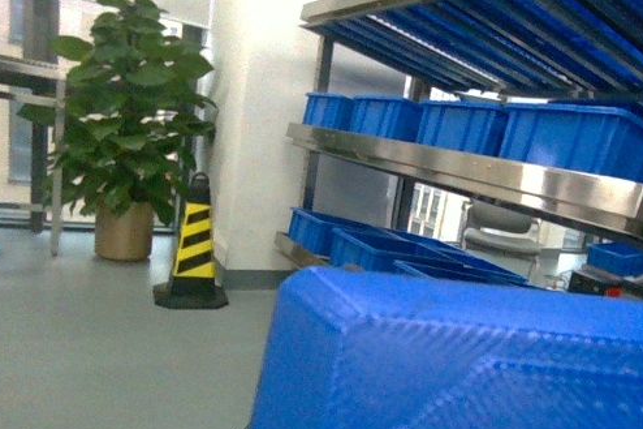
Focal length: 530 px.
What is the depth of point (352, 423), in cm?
6.5
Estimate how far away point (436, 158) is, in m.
1.633
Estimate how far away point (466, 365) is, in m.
0.068
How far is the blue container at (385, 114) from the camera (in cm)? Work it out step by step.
Physical span ≈ 14.7 cm
Endpoints: (382, 137), (388, 97)
Apparent span = √((388 - 382)² + (137 - 97)²) = 40 px
Depth = focal length × physical span / apparent span = 530 × 14.7 / 40 = 194.8 cm
